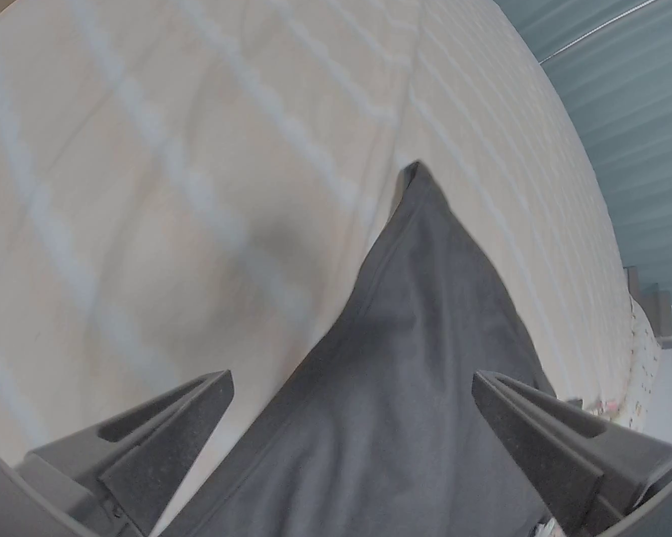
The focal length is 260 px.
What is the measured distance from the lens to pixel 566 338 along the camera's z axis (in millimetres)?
318

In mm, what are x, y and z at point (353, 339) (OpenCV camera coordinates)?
(10, 43, 154)

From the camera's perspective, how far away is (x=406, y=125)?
0.658 ft

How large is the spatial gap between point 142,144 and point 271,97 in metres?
0.087

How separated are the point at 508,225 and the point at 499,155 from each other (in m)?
0.095

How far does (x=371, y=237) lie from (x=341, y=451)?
13.6cm

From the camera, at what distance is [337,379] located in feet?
0.476

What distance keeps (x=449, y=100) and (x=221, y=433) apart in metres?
0.355

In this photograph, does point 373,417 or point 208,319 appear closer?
point 208,319

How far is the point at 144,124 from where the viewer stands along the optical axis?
4.45 inches

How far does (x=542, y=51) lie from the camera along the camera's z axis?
709mm

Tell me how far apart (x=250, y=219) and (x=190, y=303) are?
54 mm

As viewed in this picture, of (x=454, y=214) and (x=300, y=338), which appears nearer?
(x=300, y=338)

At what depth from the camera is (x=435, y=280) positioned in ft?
0.581

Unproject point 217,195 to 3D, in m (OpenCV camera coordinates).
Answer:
(-0.065, -0.039, 0.131)

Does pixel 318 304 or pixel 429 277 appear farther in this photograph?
pixel 429 277

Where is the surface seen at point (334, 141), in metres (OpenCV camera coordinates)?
(-0.001, -0.087, 0.167)

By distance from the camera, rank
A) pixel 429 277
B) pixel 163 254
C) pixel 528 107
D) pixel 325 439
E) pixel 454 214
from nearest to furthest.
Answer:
pixel 163 254 < pixel 325 439 < pixel 429 277 < pixel 454 214 < pixel 528 107

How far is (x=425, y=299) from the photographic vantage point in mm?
173

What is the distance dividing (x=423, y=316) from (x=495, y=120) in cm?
31.0

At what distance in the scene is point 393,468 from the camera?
0.150m

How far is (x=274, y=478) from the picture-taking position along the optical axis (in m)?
0.121

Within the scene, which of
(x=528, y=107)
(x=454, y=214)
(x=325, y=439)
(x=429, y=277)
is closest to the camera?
(x=325, y=439)
